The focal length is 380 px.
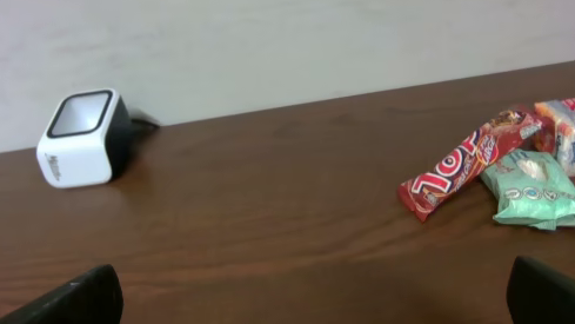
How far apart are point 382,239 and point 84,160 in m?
0.359

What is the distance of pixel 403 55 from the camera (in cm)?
56.0

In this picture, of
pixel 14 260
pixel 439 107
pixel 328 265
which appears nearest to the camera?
pixel 328 265

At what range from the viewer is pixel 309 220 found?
0.366 metres

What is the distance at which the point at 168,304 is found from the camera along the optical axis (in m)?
0.311

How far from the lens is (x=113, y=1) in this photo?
0.520 meters

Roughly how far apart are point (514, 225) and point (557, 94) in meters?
0.284

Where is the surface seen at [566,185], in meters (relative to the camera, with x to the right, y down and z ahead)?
(0.236, 0.020, 0.308)

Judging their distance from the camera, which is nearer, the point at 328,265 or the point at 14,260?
the point at 328,265

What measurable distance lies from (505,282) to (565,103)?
0.218m

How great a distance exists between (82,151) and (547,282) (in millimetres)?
484

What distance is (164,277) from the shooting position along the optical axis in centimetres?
33.7

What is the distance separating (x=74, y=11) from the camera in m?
0.525

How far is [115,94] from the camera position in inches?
20.34

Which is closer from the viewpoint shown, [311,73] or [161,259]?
[161,259]

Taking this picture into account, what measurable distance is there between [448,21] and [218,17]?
32.9 cm

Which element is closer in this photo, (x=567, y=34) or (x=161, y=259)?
(x=161, y=259)

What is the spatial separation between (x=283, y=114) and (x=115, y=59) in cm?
25.4

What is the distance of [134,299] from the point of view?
322mm

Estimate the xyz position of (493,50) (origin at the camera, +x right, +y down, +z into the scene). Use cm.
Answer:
(31.2, -16.9, 55.7)

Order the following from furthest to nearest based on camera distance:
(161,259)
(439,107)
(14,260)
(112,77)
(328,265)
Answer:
1. (112,77)
2. (439,107)
3. (14,260)
4. (161,259)
5. (328,265)

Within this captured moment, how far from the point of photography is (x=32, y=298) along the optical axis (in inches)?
13.50

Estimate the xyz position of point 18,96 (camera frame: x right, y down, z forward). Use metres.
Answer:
(-0.399, -0.098, 0.582)
